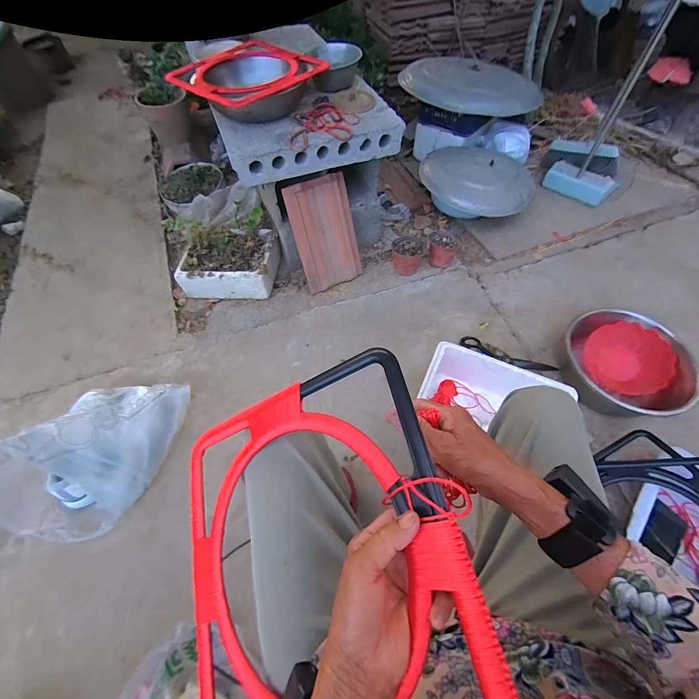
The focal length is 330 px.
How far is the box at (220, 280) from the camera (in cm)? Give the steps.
Edges: (177, 265), (279, 265)
Physical size ≈ 35.7 cm
Size in the image = 279 − 177 = 102 px
Depth = focal length × physical size ÷ size in the image = 330 × 35.7 ÷ 102 = 115.5 cm
